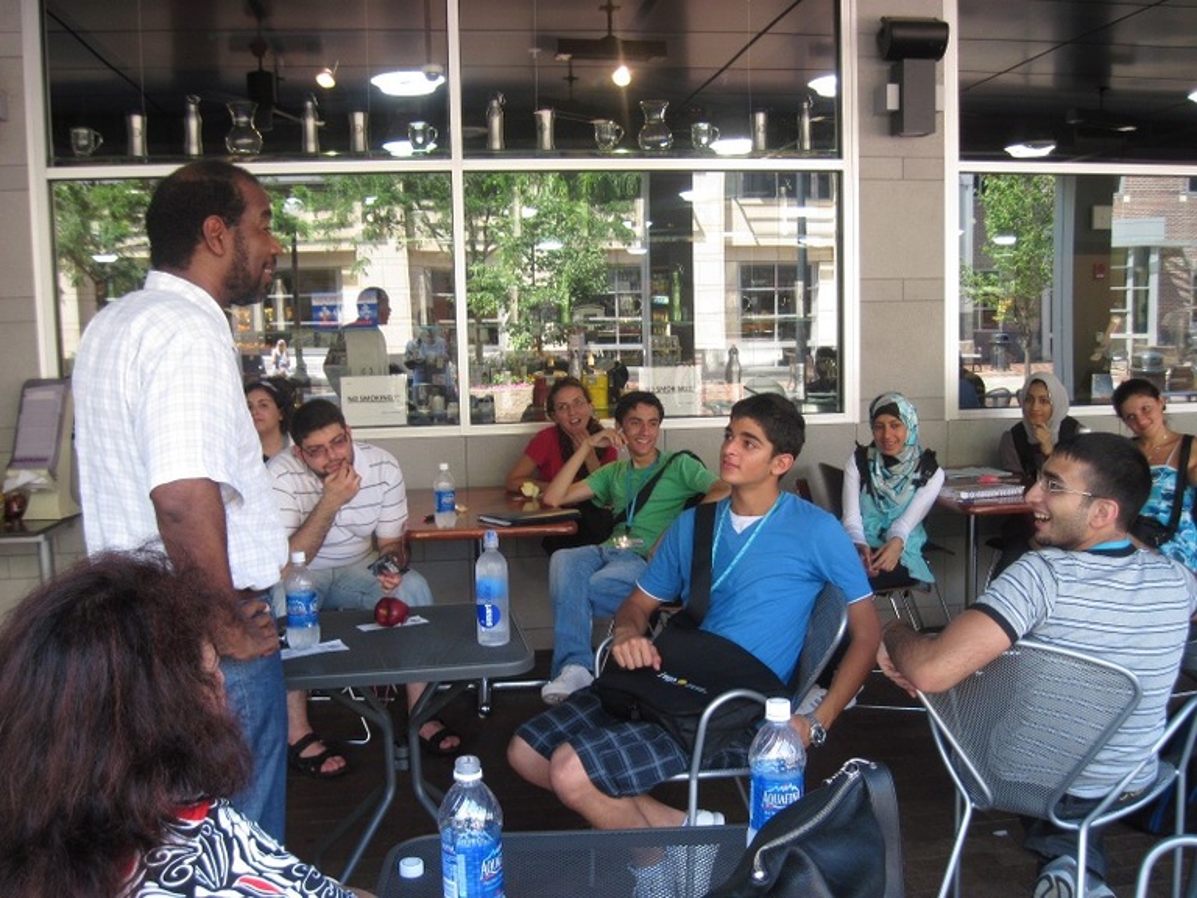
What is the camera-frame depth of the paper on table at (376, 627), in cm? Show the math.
Opposite edges: (358, 630), (426, 618)
True size across the line of sight ≈ 18.4 cm
Apparent size = √((426 − 358)² + (630 − 618)²) = 69 px
Focal length ≈ 1110 px
Depth = focal length × true size / apparent size = 1110 × 18.4 / 69 = 296.0 cm
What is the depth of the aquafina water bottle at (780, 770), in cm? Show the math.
Opposite edges: (768, 699), (764, 825)
True size across the line of sight ≈ 21.0 cm
Apparent size = √((768 − 764)² + (825 − 699)²) = 126 px
Depth = focal length × true size / apparent size = 1110 × 21.0 / 126 = 185.0 cm
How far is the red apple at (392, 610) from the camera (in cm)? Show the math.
Opposite edges: (374, 612), (410, 612)
True size across the line of sight ≈ 9.6 cm
Apparent size = 410 − 374 = 36 px
Depth = focal length × true size / apparent size = 1110 × 9.6 / 36 = 296.0 cm
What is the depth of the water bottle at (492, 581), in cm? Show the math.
Opposite edges: (489, 529), (493, 647)
True size across the line of sight ≈ 29.3 cm
Apparent size = √((493 − 489)² + (647 − 529)²) = 118 px
Depth = focal length × true size / apparent size = 1110 × 29.3 / 118 = 275.6 cm
